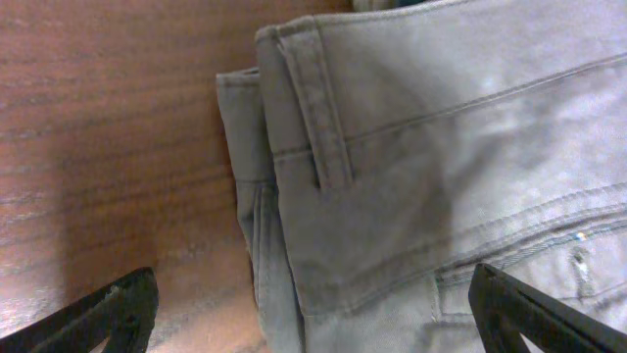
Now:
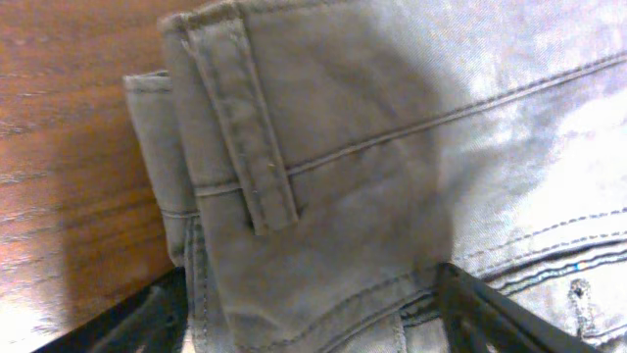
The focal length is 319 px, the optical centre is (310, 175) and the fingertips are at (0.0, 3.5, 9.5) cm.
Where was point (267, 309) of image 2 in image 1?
[325, 257]
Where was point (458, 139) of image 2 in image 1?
[474, 124]
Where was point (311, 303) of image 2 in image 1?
[360, 255]
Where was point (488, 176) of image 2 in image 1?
[500, 153]
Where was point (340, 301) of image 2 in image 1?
[385, 257]
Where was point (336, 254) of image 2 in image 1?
[382, 214]
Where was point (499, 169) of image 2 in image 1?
[509, 148]
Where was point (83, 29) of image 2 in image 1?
[182, 41]
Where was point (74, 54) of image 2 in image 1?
[175, 59]
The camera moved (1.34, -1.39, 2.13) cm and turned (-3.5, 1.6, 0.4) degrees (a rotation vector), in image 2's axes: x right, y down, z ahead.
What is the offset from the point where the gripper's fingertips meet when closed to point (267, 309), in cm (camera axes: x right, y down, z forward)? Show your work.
Same point in image 1: (325, 257)
Lens distortion: small
Corrected for the turn = (325, 257) rotated by (3.5, -1.6, -0.4) degrees = (316, 236)
Shift in y = 236 - 309 = -73 px
Pixels from centre = 236 - 175 = 61 px
Depth = (focal length × move down - pixels from centre × move ahead) / shift = (319 × (-1.39) - 61 × 2.13) / (-73) = (-443.41 - 129.93) / (-73) = -573.34 / (-73) = 7.9 cm
Right of the camera = (x - centre x) × depth / focal length = (267 - 310) × 7.9 / 319 = -1.1 cm
Down from the camera = (y - centre y) × depth / focal length = (309 - 175) × 7.9 / 319 = 3.3 cm
Offset = (right, down, depth) - fingertips = (-1.1, 3.3, 7.9) - (0.0, 3.5, 9.5) = (-1.1, -0.2, -1.6) cm
If I closed now, would that point be between the fingertips? yes
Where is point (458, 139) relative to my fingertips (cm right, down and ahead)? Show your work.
Same point in image 1: (474, 124)
Lens distortion: small
Corrected for the turn = (474, 124) rotated by (3.5, -1.6, -0.4) degrees = (464, 104)
Shift in y = 104 - 139 = -35 px
Pixels from centre = 104 - 175 = -71 px
Depth = (focal length × move down - pixels from centre × move ahead) / shift = (319 × (-1.39) - (-71) × 2.13) / (-35) = (-443.41 - (-151.23)) / (-35) = -292.18 / (-35) = 8.3 cm
Right of the camera = (x - centre x) × depth / focal length = (458 - 310) × 8.3 / 319 = 3.9 cm
Down from the camera = (y - centre y) × depth / focal length = (139 - 175) × 8.3 / 319 = -0.9 cm
Offset = (right, down, depth) - fingertips = (3.9, -0.9, 8.3) - (0.0, 3.5, 9.5) = (3.9, -4.4, -1.2) cm
If I closed now, would that point be between the fingertips? no
